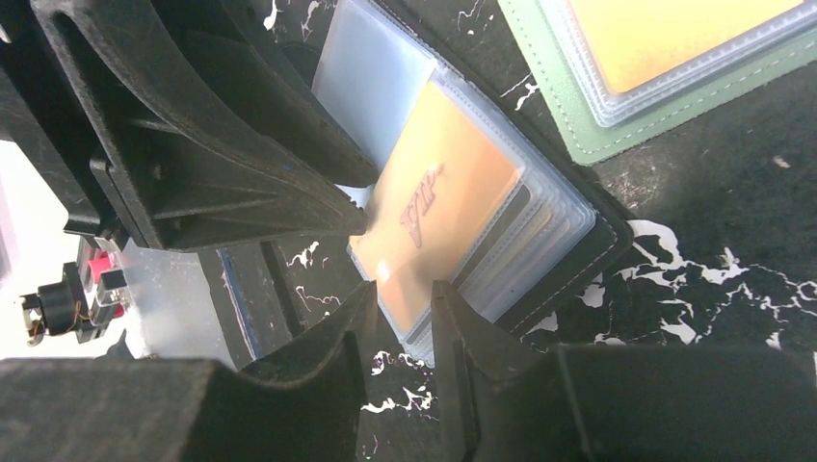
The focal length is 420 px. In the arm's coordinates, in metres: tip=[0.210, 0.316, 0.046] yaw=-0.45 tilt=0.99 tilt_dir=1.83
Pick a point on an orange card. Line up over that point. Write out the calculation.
Orange card: at (449, 177)
Spot straight below the gripper: (427, 281)
Offset right in the image ≈ 0.010 m
Offset up in the image ≈ 0.039 m
Image right, in the arm's axes = (cos(yaw), sin(yaw)) = (cos(-0.45), sin(-0.45)) = (0.900, -0.435)
Image up, in the arm's axes = (-sin(yaw), cos(yaw)) = (0.435, 0.900)
Move = offset right × image right + offset up × image up = 0.010 × (0.900, -0.435) + 0.039 × (0.435, 0.900) = (0.026, 0.031) m
Target = tip + move = (0.210, 0.316) + (0.026, 0.031) = (0.236, 0.347) m
Length of the move = √(0.026² + 0.031²) = 0.040 m
Lined up before moving (within 0.02 m)? 0.040 ≥ 0.02, so no
